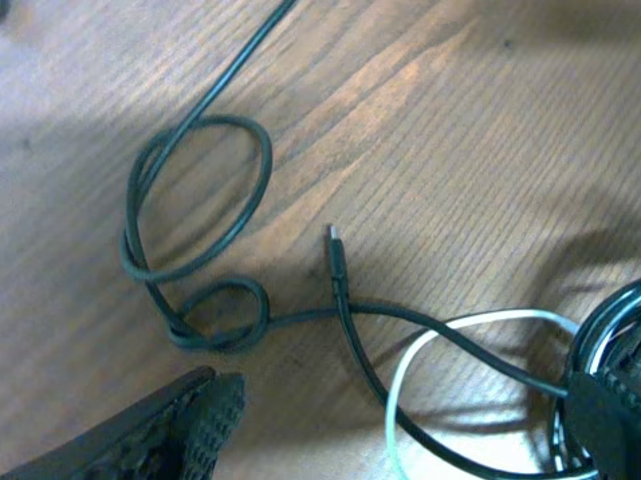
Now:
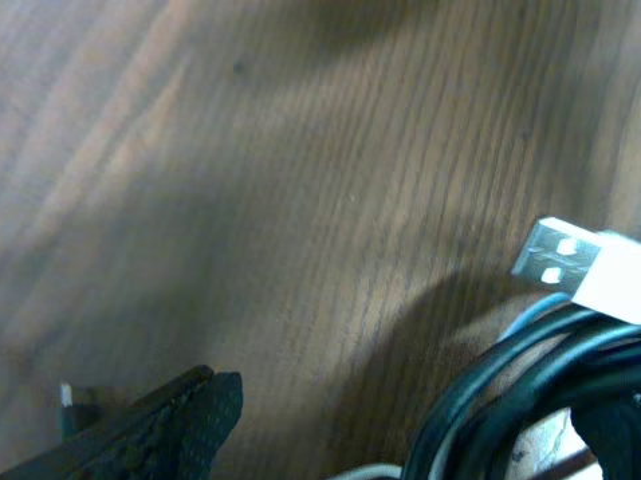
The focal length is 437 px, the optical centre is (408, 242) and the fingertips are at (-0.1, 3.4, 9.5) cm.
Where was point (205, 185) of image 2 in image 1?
[466, 111]
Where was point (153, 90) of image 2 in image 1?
[444, 33]
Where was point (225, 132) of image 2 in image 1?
[488, 82]
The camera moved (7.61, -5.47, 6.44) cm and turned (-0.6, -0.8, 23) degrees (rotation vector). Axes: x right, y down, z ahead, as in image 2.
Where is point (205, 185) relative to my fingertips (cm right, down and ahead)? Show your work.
In image 1: (466, 111)
Lens distortion: small
With the camera's turn undone = (466, 111) rotated by (0.6, 0.8, -23) degrees = (415, 92)
Parallax in x = 415 - 205 = 210 px
Pixels from centre = 415 - 408 = 7 px
Depth = (focal length * move right - pixels from centre * move ahead) / parallax = (437 * 7.61 - 7 * 6.44) / 210 = (3325.57 - 45.08) / 210 = 3280.49 / 210 = 15.6 cm
Right of the camera = (x - centre x) * depth / focal length = (205 - 408) * 15.6 / 437 = -7.2 cm
Down from the camera = (y - centre y) * depth / focal length = (185 - 242) * 15.6 / 437 = -2.0 cm
Offset = (right, down, depth) - fingertips = (-7.2, -2.0, 15.6) - (-0.1, 3.4, 9.5) = (-7.1, -5.4, 6.1) cm
Between the fingers? no
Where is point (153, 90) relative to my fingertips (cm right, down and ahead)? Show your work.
In image 1: (444, 33)
Lens distortion: small
With the camera's turn undone = (444, 33) rotated by (0.6, 0.8, -23) degrees = (364, 29)
Parallax in x = 364 - 153 = 211 px
Pixels from centre = 364 - 408 = -44 px
Depth = (focal length * move right - pixels from centre * move ahead) / parallax = (437 * 7.61 - (-44) * 6.44) / 211 = (3325.57 - (-283.36)) / 211 = 3608.93 / 211 = 17.1 cm
Right of the camera = (x - centre x) * depth / focal length = (153 - 408) * 17.1 / 437 = -10.0 cm
Down from the camera = (y - centre y) * depth / focal length = (90 - 242) * 17.1 / 437 = -5.9 cm
Offset = (right, down, depth) - fingertips = (-10.0, -5.9, 17.1) - (-0.1, 3.4, 9.5) = (-9.9, -9.3, 7.6) cm
Between the fingers? no
